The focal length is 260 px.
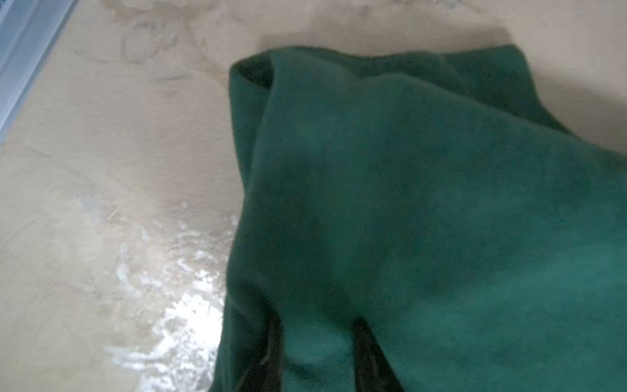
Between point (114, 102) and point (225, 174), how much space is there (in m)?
0.046

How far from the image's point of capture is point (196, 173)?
0.325 ft

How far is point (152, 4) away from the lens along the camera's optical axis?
0.298ft

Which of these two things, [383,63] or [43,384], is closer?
[383,63]

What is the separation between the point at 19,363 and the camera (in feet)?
0.361

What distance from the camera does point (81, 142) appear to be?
97mm

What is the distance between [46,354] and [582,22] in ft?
0.777

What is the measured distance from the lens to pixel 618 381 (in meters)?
0.101

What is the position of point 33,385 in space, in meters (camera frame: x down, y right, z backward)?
(0.071, -0.112, -0.112)

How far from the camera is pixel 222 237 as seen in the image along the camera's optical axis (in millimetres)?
102

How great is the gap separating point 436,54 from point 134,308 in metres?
0.145

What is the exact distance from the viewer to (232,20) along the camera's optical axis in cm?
9.1

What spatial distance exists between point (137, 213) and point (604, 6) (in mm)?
187

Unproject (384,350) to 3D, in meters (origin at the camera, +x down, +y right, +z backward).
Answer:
(0.051, 0.026, -0.097)

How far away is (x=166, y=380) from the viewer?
0.366ft

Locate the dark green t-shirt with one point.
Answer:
[445,219]
